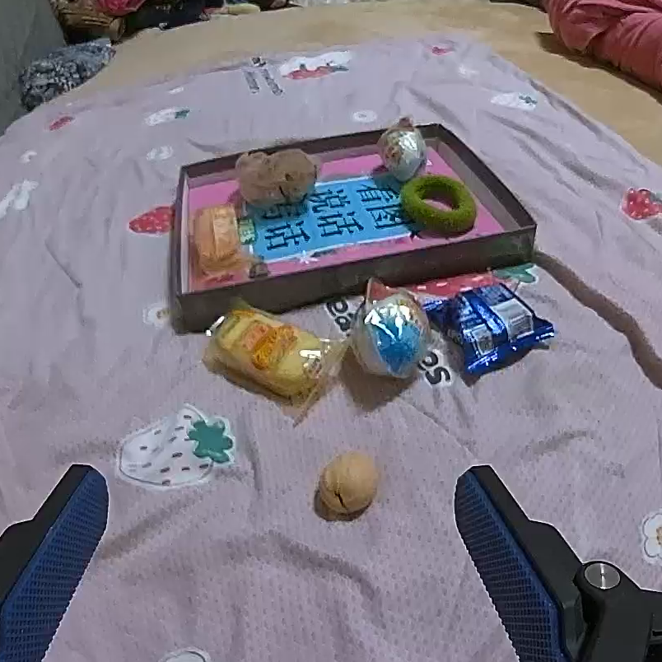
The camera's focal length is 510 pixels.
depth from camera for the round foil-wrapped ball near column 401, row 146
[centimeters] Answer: Roughly 48.0 centimeters.
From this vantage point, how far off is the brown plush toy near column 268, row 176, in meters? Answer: Roughly 0.472 meters.
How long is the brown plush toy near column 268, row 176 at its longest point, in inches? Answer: Roughly 3.0 inches.
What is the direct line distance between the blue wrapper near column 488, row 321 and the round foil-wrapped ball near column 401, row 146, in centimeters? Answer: Roughly 24.4 centimeters.
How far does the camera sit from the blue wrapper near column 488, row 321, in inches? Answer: Roughly 12.4 inches.
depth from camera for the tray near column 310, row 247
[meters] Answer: Roughly 0.451 meters.
